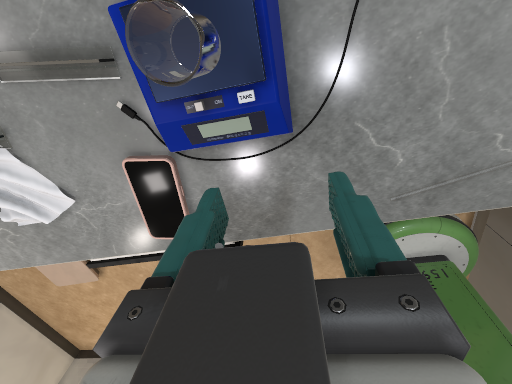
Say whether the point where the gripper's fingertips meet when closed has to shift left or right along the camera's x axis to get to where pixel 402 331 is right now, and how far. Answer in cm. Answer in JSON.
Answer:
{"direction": "right", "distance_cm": 2.2}

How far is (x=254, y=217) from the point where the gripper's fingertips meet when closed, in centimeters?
22.9

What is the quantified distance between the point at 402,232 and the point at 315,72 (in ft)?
2.052

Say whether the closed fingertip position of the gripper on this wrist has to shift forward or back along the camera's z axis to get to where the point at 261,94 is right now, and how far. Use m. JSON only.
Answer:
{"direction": "forward", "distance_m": 0.085}

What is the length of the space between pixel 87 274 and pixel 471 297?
213.0 cm

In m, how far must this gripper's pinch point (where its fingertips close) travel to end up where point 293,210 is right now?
0.217

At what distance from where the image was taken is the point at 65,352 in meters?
2.407

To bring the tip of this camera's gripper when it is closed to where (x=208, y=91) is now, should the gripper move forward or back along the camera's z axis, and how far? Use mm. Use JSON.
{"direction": "forward", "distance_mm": 80}

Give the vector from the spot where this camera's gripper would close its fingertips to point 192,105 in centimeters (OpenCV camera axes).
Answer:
(-8.3, -9.9, 9.7)

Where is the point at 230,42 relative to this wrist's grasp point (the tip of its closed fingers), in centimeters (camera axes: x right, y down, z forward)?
(-3.6, -14.3, 5.6)

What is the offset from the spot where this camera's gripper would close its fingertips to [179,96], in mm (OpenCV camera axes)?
(-94, -105, 85)

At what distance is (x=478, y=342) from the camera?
513 millimetres

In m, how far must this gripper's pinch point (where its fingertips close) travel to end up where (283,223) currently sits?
0.234

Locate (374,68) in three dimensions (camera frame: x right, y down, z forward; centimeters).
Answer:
(13.2, -13.8, 25.7)

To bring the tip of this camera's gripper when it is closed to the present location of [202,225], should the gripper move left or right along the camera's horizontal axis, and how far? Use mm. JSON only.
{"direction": "left", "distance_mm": 41}

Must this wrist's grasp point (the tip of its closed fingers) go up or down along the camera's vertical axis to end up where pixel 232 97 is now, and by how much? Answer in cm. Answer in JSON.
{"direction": "up", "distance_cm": 10.5}

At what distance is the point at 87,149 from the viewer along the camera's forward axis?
0.344 meters

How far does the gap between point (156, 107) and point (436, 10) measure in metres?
0.304

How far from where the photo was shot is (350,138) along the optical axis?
300 mm

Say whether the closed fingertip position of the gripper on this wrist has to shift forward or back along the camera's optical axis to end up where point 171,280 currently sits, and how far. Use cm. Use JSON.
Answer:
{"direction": "back", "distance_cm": 6.5}
